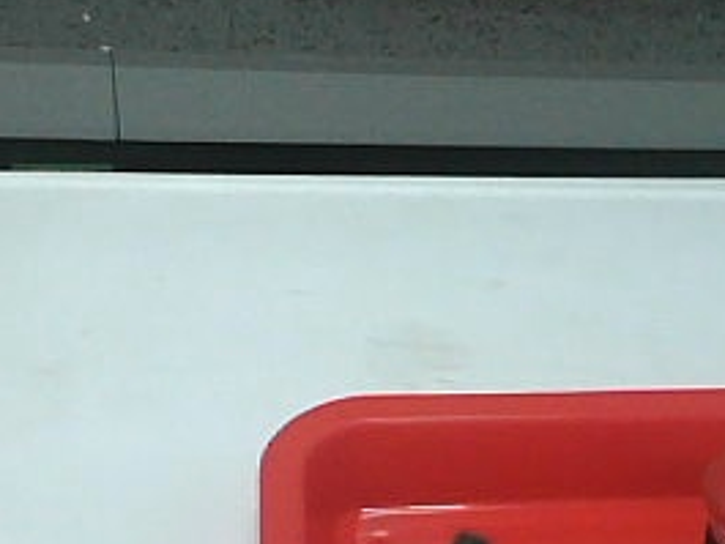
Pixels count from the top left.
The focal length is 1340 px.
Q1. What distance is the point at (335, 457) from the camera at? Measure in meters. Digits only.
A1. 0.429

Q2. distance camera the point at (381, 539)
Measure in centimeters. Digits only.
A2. 42.9

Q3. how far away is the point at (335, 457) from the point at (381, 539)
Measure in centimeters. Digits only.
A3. 3.1

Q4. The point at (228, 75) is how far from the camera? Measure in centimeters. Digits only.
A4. 59.8

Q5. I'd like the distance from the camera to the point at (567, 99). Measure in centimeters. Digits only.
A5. 61.3

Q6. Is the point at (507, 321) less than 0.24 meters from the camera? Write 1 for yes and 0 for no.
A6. 0

